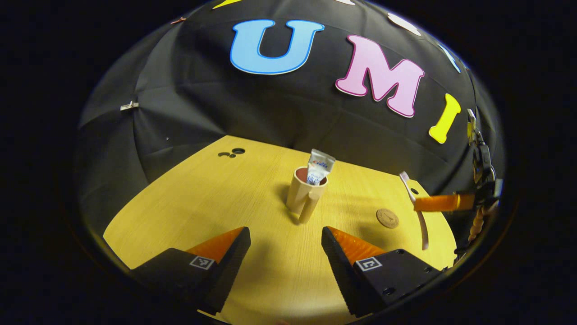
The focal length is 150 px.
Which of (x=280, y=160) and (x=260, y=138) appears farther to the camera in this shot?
(x=260, y=138)

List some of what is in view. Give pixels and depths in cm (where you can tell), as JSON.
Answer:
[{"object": "desktop", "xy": [190, 198], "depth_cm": 26.9}, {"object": "clip", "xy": [128, 106]}, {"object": "cup", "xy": [304, 192]}]

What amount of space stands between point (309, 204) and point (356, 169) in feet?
1.38

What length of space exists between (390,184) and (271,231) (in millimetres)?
540

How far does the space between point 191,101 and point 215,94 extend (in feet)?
0.42

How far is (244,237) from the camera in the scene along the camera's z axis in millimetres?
123

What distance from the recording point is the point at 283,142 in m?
0.60

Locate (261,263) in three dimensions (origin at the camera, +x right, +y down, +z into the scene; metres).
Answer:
(-0.043, 0.184, 0.185)

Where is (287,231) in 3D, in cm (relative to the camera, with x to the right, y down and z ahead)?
(-0.1, 14.7, 26.1)

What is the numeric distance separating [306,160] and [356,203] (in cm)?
26.2

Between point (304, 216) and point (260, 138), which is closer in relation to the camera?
point (304, 216)

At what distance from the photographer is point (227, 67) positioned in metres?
0.39

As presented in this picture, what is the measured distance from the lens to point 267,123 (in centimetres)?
55.5

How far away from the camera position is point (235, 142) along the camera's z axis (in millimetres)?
580

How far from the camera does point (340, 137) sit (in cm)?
52.6

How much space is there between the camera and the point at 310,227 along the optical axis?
27.8 cm

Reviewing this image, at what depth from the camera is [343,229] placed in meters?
0.28
